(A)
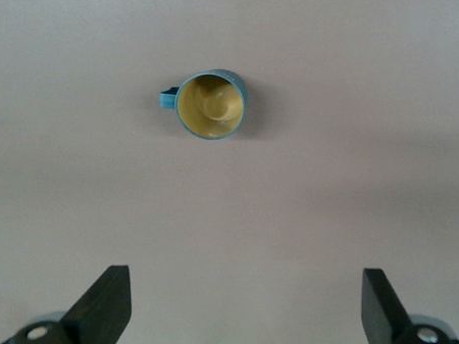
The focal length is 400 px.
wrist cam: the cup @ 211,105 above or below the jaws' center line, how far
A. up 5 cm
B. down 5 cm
A
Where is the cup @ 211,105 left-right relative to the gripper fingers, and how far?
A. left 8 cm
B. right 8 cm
A
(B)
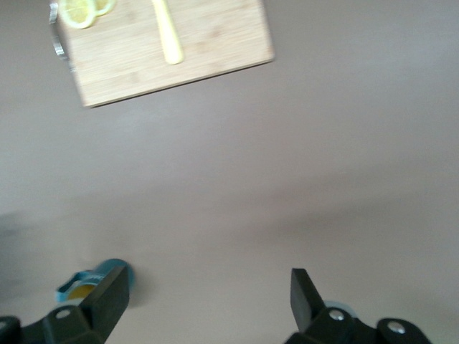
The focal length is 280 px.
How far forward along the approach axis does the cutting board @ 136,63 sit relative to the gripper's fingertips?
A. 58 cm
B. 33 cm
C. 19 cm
B
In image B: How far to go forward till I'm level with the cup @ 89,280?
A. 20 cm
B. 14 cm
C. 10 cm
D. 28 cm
D
